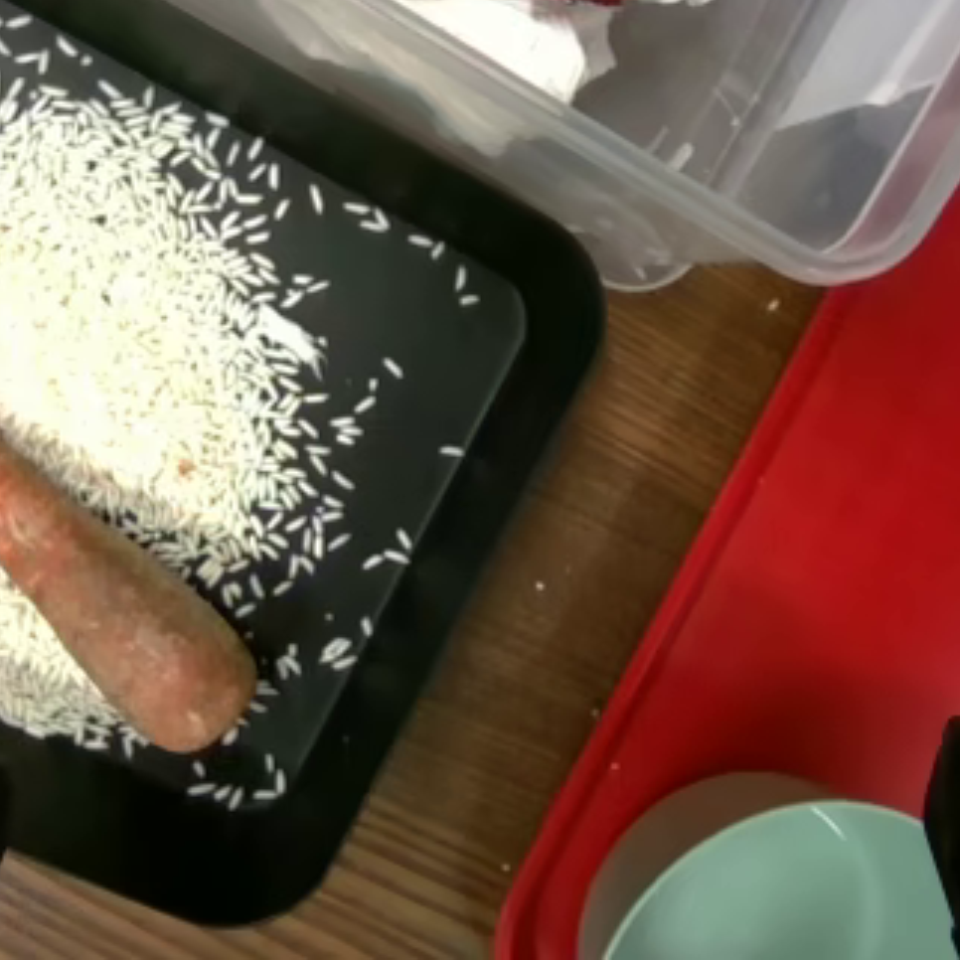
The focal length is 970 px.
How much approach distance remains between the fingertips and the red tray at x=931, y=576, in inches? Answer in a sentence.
Measured along the approach axis, the fingertips are short of the red tray at x=931, y=576 by 6.7 in.
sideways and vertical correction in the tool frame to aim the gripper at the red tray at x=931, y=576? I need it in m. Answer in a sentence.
The in-plane displacement from the gripper axis to the red tray at x=931, y=576 amounts to 0.141 m to the right and 0.097 m down.
